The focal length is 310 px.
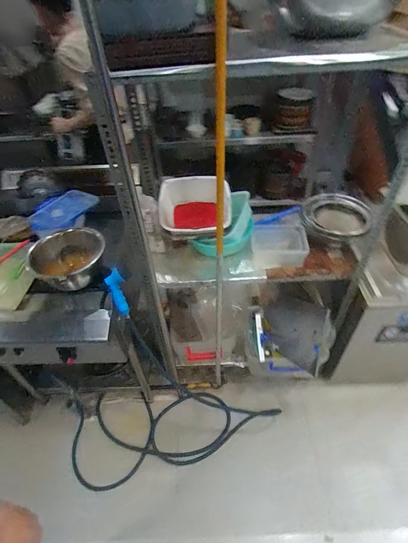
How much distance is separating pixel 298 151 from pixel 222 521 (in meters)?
1.449

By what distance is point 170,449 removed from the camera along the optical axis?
1.370 m

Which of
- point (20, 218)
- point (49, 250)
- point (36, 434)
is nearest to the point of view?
point (49, 250)

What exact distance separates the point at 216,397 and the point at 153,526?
0.548 metres

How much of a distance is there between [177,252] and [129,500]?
3.443 feet

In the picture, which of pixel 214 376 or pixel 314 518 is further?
pixel 214 376

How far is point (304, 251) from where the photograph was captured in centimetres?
113.6

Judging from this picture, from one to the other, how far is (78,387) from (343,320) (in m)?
1.224

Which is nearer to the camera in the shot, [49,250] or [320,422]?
[49,250]

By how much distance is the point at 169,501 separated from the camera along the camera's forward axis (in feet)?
4.211

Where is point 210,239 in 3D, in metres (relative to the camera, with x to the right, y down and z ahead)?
(0.022, -0.115, 1.106)

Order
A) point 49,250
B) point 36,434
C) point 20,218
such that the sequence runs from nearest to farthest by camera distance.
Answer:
1. point 49,250
2. point 20,218
3. point 36,434

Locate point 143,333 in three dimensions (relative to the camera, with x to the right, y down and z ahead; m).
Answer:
(-0.280, 0.285, 1.437)

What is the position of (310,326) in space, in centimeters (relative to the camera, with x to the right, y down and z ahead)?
(43.9, 22.7, 128.6)

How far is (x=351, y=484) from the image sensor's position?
3.938ft

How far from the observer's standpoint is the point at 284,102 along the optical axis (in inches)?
36.70

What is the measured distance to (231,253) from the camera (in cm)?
114.7

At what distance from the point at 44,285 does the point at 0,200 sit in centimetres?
69.3

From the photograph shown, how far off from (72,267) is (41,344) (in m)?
0.278

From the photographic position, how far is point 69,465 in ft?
4.409

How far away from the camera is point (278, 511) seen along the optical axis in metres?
1.199

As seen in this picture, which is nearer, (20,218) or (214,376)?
(20,218)

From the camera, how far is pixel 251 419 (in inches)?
54.78
